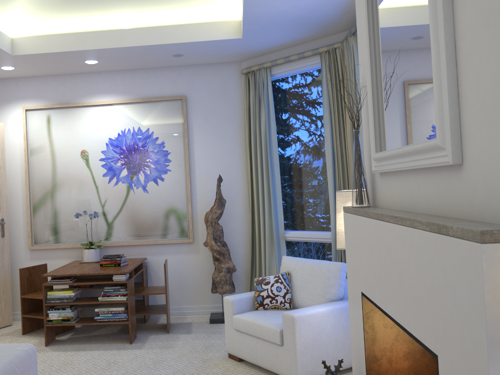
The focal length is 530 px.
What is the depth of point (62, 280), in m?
4.556
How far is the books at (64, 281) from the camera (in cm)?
455.3
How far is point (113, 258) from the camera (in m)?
4.836
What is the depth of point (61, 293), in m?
4.553
